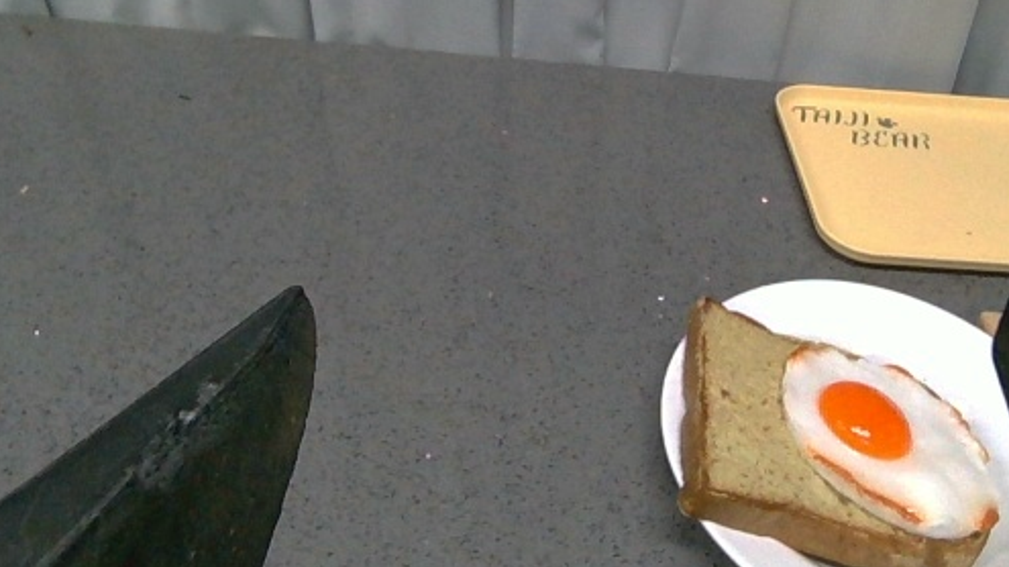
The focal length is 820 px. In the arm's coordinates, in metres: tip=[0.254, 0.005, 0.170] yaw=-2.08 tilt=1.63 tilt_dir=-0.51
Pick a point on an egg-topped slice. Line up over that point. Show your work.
Egg-topped slice: at (757, 431)
Going straight down, the gripper lands: below the picture
Offset right in the picture: about 0.078 m
Offset up in the picture: about 0.184 m
Picture right, in the arm's axes = (cos(yaw), sin(yaw)) = (cos(-2.08), sin(-2.08)) = (-0.487, -0.873)
Picture up, in the arm's axes = (-sin(yaw), cos(yaw)) = (0.873, -0.487)
Move = offset right * picture right + offset up * picture up = 0.078 * (-0.487, -0.873) + 0.184 * (0.873, -0.487) = (0.123, -0.158) m
Goal = tip + move = (0.254, 0.005) + (0.123, -0.158) = (0.377, -0.153) m
Length of the move = sqrt(0.123^2 + (-0.158)^2) = 0.200 m
Lined up already (within 0.02 m)? 0.200 >= 0.02, so no
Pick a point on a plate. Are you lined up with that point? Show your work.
Plate: at (881, 311)
Going straight down, the gripper lands: below the picture
Offset right in the picture: about 0.171 m
Offset up in the picture: about 0.288 m
Picture right, in the arm's axes = (cos(yaw), sin(yaw)) = (cos(-2.08), sin(-2.08)) = (-0.487, -0.873)
Picture up, in the arm's axes = (-sin(yaw), cos(yaw)) = (0.873, -0.487)
Move = offset right * picture right + offset up * picture up = 0.171 * (-0.487, -0.873) + 0.288 * (0.873, -0.487) = (0.168, -0.290) m
Goal = tip + move = (0.254, 0.005) + (0.168, -0.290) = (0.422, -0.285) m
Length of the move = sqrt(0.168^2 + (-0.290)^2) = 0.335 m
Lined up (within 0.02 m)? 0.335 >= 0.02, so no
